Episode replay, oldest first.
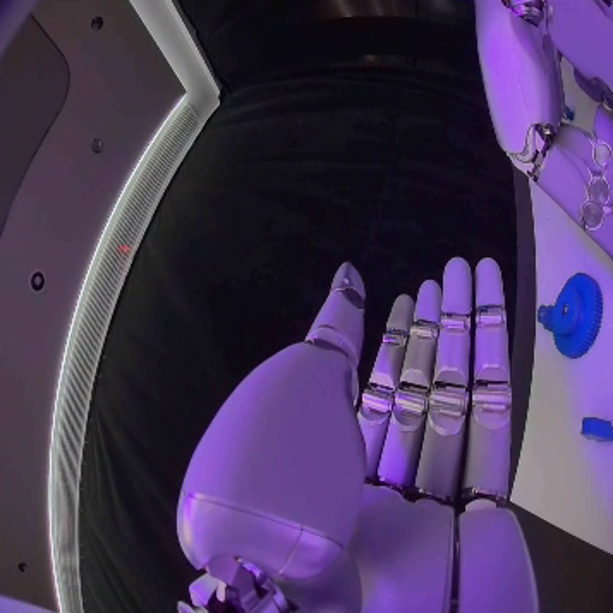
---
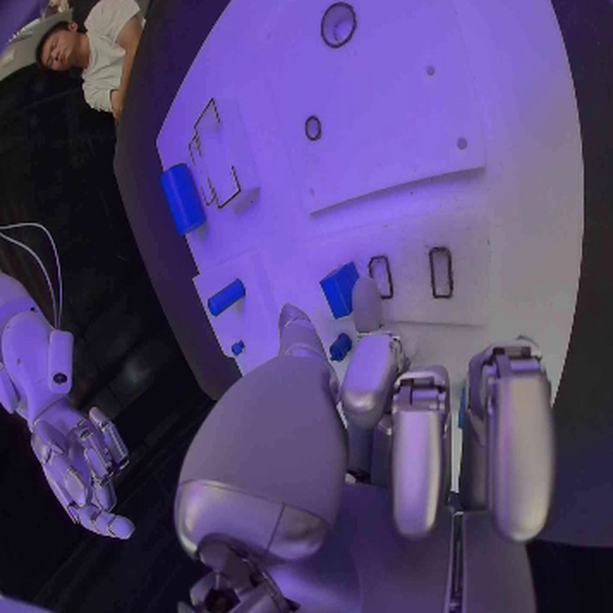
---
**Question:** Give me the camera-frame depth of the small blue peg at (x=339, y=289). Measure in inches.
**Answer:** The range from the camera to the small blue peg at (x=339, y=289) is 5.4 inches.

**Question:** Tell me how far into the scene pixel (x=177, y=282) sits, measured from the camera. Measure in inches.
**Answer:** The camera sees pixel (x=177, y=282) at a depth of 15.9 inches.

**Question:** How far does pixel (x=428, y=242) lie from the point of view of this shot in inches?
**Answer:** The distance from the camera to pixel (x=428, y=242) is 4.6 inches.

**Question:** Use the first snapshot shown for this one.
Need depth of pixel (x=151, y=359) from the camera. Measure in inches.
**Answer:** The distance between the lens and pixel (x=151, y=359) is 32.2 inches.

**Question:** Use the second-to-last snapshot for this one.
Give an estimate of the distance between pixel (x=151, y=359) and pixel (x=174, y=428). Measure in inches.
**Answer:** Measured point to point, pixel (x=151, y=359) and pixel (x=174, y=428) are 10.5 inches apart.

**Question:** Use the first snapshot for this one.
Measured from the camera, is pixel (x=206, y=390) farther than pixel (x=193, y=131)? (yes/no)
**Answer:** No

